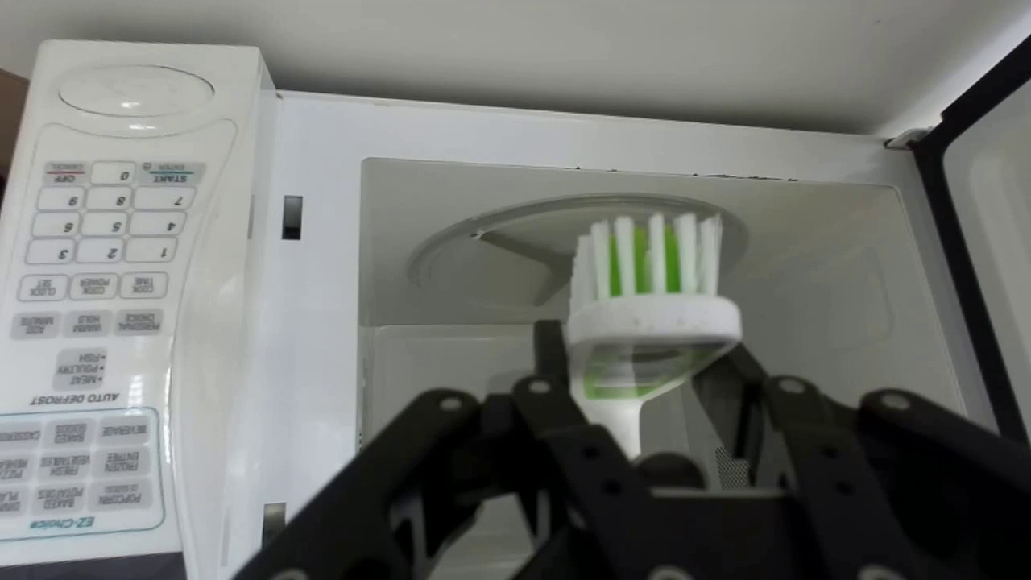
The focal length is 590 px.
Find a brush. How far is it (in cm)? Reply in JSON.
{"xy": [656, 318], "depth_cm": 14.1}
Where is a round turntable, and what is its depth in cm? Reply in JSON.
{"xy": [579, 213], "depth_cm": 40.0}
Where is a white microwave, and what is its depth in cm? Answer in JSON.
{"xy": [484, 130], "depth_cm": 34.2}
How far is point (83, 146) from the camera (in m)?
0.256
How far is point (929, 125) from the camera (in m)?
0.417
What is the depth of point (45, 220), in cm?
24.4
